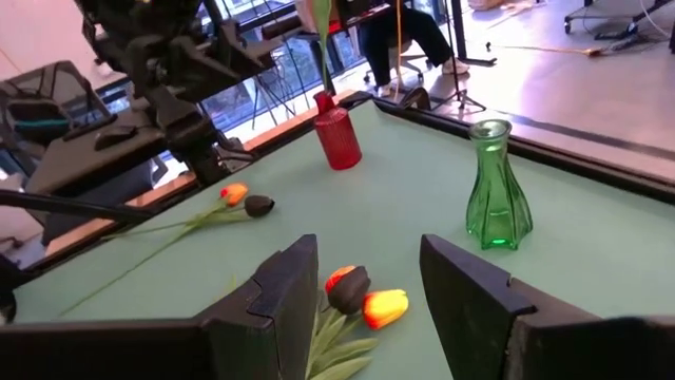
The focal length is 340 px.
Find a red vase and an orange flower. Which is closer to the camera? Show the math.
Red vase: at (333, 126), depth ≈ 53.8 cm
Orange flower: at (385, 304), depth ≈ 31.3 cm
Depths: 31.3 < 53.8
Answer: orange flower
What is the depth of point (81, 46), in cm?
252.6
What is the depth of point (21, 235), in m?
2.949
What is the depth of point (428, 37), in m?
2.764
